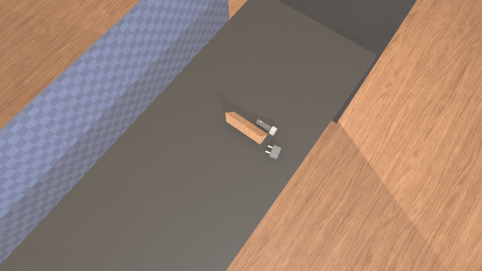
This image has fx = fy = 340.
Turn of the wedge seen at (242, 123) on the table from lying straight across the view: 36 deg
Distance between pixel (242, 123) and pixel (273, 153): 13.0 cm
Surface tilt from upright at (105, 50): 0 deg
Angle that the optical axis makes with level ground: 69 deg
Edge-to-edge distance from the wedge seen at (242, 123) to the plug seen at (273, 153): 2.3 cm
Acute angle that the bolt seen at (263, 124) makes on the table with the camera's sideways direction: 34 deg
